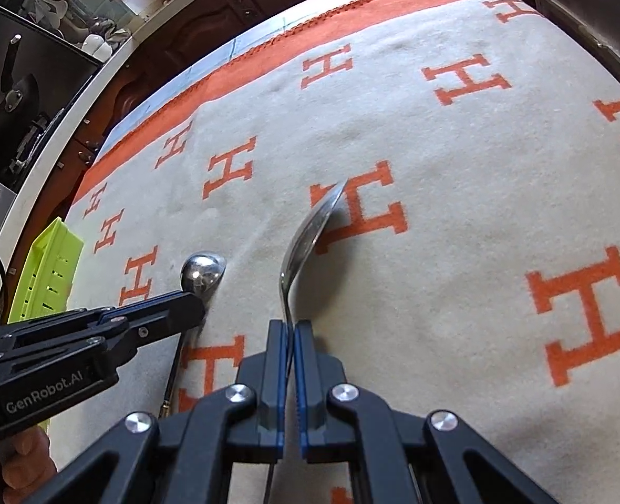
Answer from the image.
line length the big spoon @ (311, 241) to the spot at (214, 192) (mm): 110
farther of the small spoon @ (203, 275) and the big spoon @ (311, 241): small spoon
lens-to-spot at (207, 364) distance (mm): 155
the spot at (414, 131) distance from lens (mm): 160
